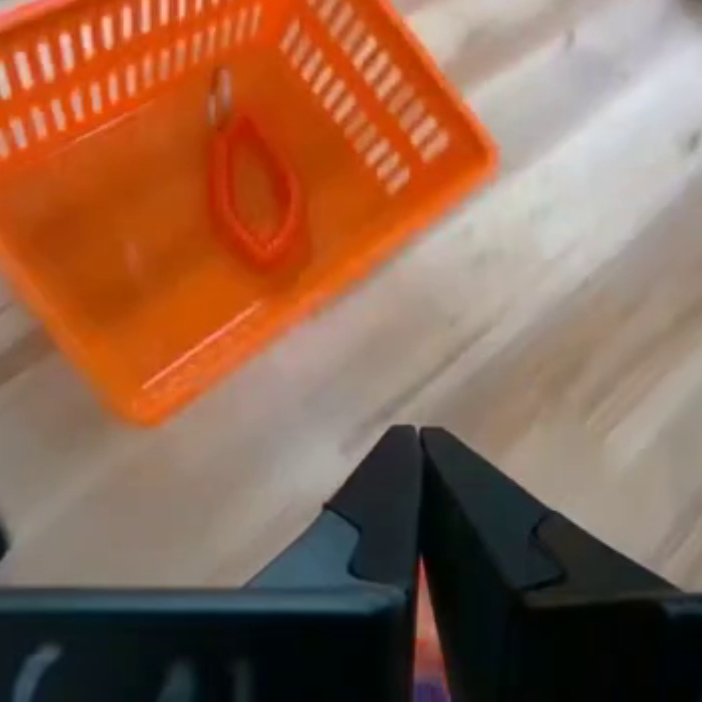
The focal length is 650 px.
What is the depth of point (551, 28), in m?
0.338
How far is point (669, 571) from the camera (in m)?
0.287
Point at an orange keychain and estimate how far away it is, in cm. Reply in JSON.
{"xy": [268, 250], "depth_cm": 24.0}
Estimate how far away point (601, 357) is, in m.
0.301
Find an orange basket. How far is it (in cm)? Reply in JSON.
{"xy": [46, 110], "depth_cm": 21.0}
